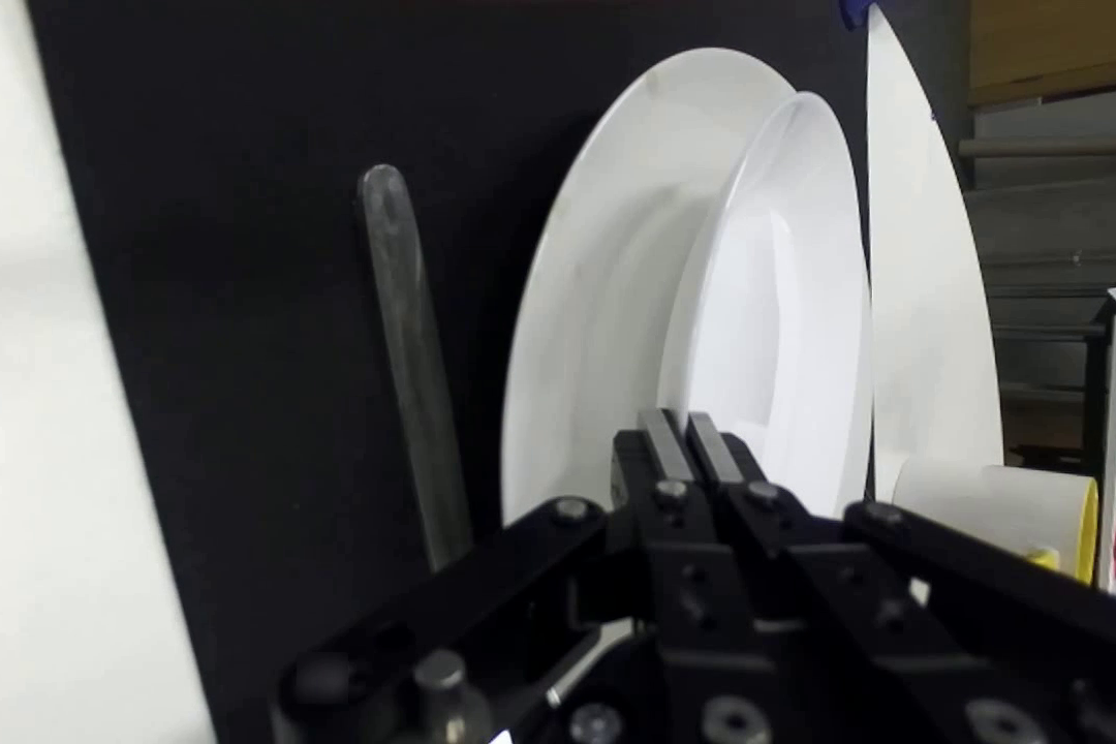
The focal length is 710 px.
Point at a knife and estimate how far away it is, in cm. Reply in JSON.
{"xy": [412, 352], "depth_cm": 17.1}
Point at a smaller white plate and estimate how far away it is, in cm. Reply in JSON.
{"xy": [780, 259], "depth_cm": 27.0}
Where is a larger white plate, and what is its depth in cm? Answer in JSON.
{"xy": [598, 309], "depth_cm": 20.0}
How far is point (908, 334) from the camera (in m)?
0.45
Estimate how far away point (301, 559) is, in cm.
15.6
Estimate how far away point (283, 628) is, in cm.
15.4
